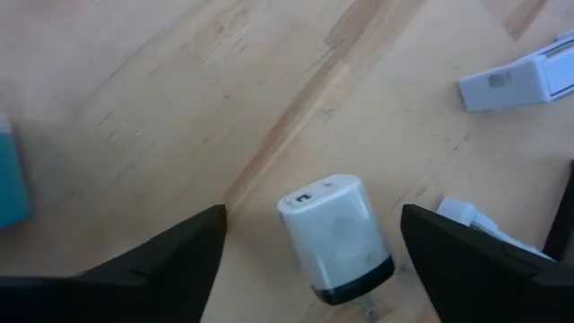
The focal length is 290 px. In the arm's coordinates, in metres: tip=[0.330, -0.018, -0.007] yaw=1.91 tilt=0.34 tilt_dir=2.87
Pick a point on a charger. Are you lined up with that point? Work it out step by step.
Charger: pixel (327, 213)
Spot straight below the gripper: (316, 214)
Gap right in the picture ≈ -0.002 m
Gap up in the picture ≈ 0.005 m
Picture right, in the arm's axes = (cos(yaw), sin(yaw)) = (cos(1.91), sin(1.91)) = (-0.333, 0.943)
Picture up, in the arm's axes = (-sin(yaw), cos(yaw)) = (-0.943, -0.333)
Move = gap right · picture right + gap up · picture up = -0.002 · (-0.333, 0.943) + 0.005 · (-0.943, -0.333) = (-0.004, -0.004) m
New position = tip + move = (0.330, -0.018) + (-0.004, -0.004) = (0.326, -0.022) m
Distance to move = √((-0.004)² + (-0.004)²) = 0.006 m
Lined up (within 0.02 m)? 0.006 < 0.02, so yes
